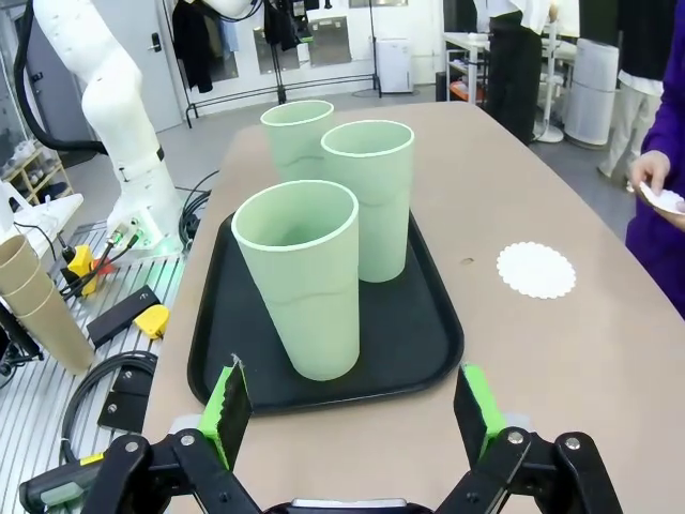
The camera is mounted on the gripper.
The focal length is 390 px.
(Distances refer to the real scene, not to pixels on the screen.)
**Question:** Measure how far pixel (x=164, y=255) and pixel (x=643, y=93) are from each other.
**Answer:** 253.4 cm.

**Question:** Measure how far pixel (x=427, y=281) and pixel (x=338, y=27) are from each other.
**Answer:** 383.1 cm.

**Question:** Measure how far pixel (x=466, y=269) and pixel (x=383, y=291) are from each other.
**Answer:** 10.1 cm.

